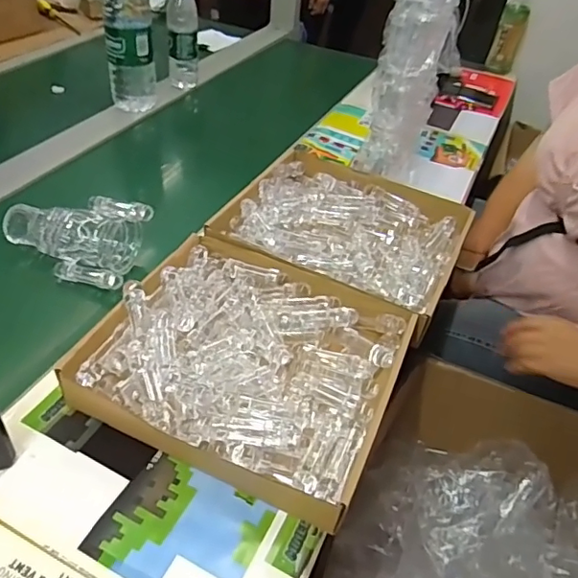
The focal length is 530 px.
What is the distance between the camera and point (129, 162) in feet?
3.53

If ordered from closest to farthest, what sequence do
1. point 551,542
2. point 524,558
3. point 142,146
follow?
1. point 524,558
2. point 551,542
3. point 142,146

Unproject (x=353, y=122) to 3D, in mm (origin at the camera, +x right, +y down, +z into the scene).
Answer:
(139, -361, 1156)

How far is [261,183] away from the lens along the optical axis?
2.626 ft

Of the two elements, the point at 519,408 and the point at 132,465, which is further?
the point at 519,408

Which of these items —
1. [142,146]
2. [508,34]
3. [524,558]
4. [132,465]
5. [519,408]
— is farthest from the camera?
[508,34]

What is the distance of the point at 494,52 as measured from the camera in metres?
1.48

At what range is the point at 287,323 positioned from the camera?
0.62m

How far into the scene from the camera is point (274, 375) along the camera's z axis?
22.31 inches

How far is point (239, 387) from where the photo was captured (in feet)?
1.81

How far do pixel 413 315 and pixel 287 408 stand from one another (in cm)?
19.7

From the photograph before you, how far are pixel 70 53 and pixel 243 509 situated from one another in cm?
128.6

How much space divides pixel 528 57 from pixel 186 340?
134.8 cm

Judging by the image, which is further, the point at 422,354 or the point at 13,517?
the point at 422,354

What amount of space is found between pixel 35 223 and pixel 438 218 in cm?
58.7

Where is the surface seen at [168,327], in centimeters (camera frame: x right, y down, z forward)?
(-12.8, 4.1, 56.4)

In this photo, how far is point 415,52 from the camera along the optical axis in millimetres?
794

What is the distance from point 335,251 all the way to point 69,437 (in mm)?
398

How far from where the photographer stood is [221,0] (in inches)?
80.48

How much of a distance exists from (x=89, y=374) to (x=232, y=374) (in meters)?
0.14

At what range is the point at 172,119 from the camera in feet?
3.78

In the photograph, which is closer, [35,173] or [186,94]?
[35,173]

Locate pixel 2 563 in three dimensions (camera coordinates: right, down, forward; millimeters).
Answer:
(-233, 223, 433)
